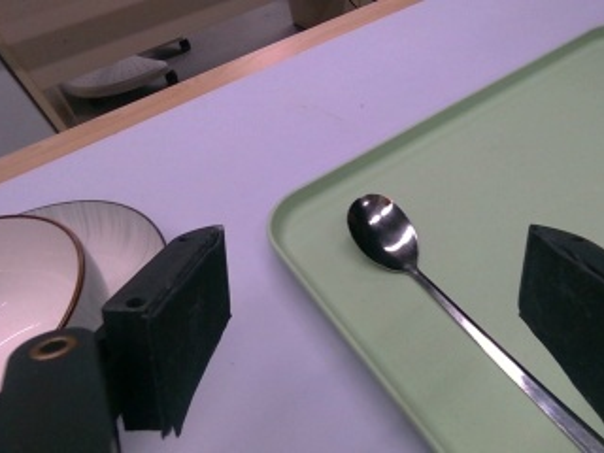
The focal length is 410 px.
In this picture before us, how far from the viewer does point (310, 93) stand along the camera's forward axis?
1.228 ft

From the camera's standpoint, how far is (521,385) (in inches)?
6.70

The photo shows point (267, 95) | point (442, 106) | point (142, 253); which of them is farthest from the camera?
point (267, 95)

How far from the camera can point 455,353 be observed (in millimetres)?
186

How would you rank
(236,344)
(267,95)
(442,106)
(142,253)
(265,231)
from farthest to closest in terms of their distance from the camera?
(267,95) → (442,106) → (265,231) → (142,253) → (236,344)

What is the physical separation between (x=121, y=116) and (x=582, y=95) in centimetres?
43.4

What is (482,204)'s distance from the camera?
244 millimetres

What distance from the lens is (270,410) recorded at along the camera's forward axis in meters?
0.189

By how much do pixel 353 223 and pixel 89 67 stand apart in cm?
133.0

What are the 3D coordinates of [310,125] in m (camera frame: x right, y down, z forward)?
(0.008, -0.084, 0.340)

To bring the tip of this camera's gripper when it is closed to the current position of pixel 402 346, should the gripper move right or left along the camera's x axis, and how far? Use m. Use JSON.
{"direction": "right", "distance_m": 0.030}

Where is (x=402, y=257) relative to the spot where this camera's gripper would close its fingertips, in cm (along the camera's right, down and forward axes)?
(3.8, 1.0, 11.0)

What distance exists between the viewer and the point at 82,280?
16.9cm

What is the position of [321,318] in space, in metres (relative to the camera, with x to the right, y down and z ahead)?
(0.011, 0.048, 0.216)

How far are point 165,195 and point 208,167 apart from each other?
0.130ft

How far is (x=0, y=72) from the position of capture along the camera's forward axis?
1.129 m

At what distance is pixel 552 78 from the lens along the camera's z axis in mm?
321

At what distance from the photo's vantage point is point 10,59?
1142 mm

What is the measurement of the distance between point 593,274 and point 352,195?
0.667 ft

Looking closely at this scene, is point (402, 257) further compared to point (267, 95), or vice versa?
point (267, 95)

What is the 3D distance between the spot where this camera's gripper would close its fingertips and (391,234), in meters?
0.119

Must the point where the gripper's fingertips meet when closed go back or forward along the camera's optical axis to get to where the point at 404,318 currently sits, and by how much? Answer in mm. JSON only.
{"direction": "forward", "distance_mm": 91}

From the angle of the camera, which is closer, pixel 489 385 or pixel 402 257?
pixel 489 385

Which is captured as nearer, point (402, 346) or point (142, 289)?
point (142, 289)

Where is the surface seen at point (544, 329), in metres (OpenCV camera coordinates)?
(0.053, 0.022, 0.085)

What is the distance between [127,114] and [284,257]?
0.311 m

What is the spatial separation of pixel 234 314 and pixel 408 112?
21.1 centimetres
